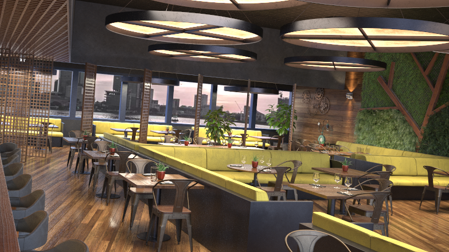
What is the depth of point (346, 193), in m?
6.678
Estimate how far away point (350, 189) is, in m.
7.090
